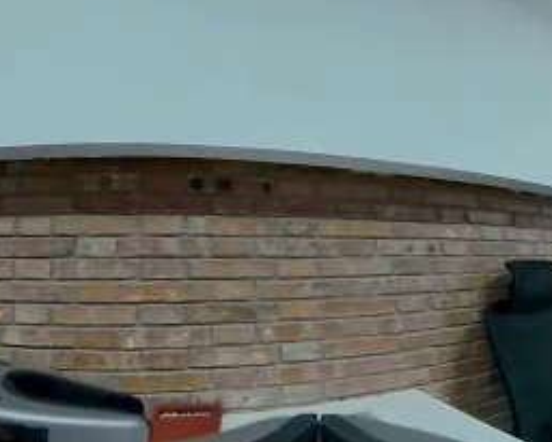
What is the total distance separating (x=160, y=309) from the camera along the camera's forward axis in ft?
2.634

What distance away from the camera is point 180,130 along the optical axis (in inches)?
30.01

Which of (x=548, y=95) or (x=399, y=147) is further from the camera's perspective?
(x=548, y=95)

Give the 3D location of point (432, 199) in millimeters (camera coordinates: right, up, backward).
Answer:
(502, 76, -976)

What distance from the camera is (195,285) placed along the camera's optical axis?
0.826m

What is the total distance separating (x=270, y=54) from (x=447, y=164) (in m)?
0.584

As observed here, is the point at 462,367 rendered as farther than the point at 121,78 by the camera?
Yes

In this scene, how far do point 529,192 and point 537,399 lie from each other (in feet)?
2.574

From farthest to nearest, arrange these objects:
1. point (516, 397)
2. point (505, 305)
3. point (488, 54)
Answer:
point (488, 54) > point (505, 305) > point (516, 397)

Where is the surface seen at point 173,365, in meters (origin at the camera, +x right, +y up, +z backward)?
(-0.269, -0.363, -0.782)

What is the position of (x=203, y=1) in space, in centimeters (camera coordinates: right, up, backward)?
(-21.4, 61.1, -83.1)

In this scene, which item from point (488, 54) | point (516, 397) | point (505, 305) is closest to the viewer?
point (516, 397)

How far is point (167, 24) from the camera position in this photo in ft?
2.633

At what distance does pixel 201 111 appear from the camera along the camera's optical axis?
2.552ft

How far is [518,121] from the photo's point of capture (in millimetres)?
949

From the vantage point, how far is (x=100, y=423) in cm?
14.9

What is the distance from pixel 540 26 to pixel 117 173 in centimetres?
179.8

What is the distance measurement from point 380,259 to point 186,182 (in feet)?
1.925

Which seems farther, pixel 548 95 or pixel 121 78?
pixel 548 95

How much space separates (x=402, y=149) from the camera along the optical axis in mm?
845

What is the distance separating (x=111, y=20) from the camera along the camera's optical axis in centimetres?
78.1

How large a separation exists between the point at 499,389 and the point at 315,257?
834 mm

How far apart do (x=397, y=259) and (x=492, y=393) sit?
0.624m
